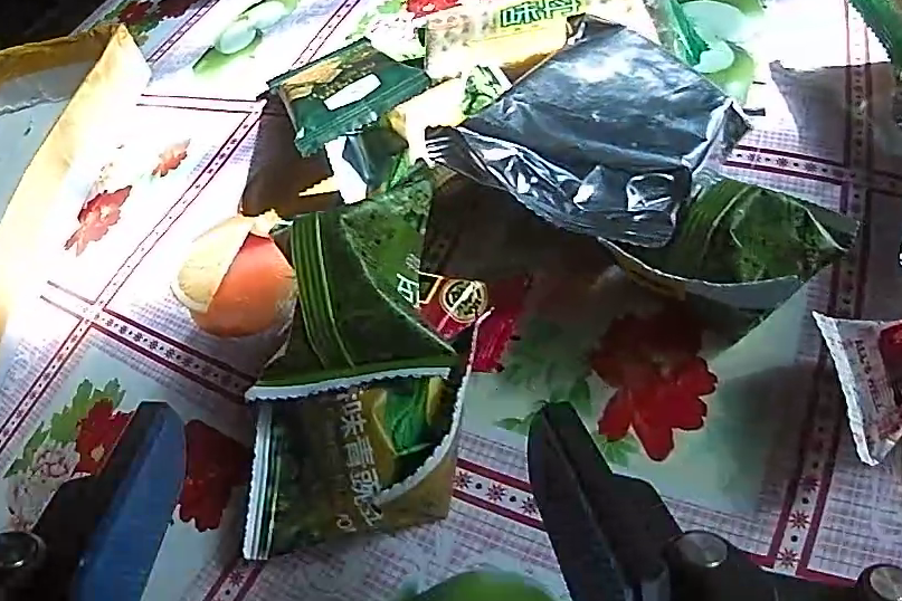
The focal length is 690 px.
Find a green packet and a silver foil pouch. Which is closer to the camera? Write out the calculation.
Green packet: at (353, 257), depth ≈ 15.7 cm
Silver foil pouch: at (601, 136), depth ≈ 17.9 cm
Comparison: 15.7 < 17.9
Answer: green packet
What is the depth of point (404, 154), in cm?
21.7
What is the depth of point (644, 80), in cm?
18.8
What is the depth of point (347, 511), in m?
0.145
